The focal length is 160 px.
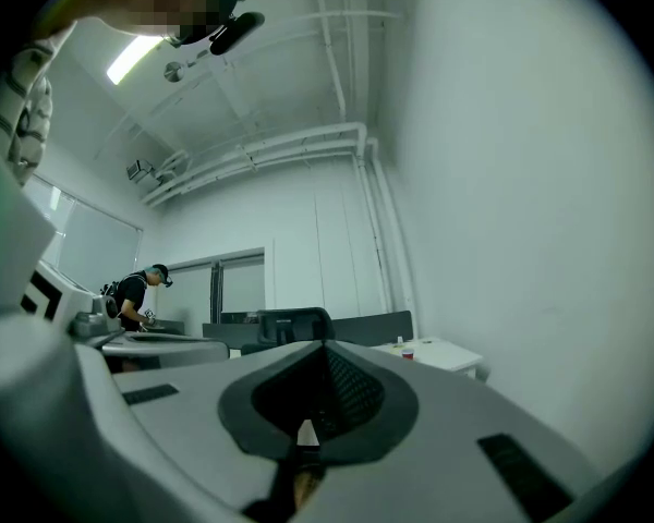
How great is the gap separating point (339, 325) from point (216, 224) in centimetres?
184.5

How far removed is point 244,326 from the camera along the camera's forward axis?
139.1 centimetres

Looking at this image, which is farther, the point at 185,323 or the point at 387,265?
the point at 185,323

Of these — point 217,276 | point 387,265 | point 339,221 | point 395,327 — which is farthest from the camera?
point 217,276

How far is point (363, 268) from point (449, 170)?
1015 mm

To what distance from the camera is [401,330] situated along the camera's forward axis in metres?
1.18

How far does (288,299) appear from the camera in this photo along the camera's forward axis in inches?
58.40

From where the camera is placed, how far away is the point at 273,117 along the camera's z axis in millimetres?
1691

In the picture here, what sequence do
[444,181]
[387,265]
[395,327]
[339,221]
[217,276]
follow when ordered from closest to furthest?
[444,181]
[395,327]
[387,265]
[339,221]
[217,276]

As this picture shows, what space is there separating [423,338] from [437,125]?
1.64 m

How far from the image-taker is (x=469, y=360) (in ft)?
1.98

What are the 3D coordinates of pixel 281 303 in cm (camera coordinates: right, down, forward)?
(-42.1, 39.0, 148.0)

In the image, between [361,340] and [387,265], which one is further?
[387,265]

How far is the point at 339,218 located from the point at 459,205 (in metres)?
1.04

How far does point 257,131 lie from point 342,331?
103.59 inches

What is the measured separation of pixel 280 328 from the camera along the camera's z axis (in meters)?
0.57

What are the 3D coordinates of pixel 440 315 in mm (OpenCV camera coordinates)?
(940, 445, 1170)

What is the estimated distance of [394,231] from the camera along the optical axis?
1.44 m

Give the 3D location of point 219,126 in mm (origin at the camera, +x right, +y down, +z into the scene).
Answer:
(-1448, -1822, 1625)

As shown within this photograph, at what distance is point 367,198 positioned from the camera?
156.0 centimetres

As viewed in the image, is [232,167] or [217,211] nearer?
[232,167]

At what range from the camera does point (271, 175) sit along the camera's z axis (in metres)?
1.86

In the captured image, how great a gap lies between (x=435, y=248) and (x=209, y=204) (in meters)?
2.67
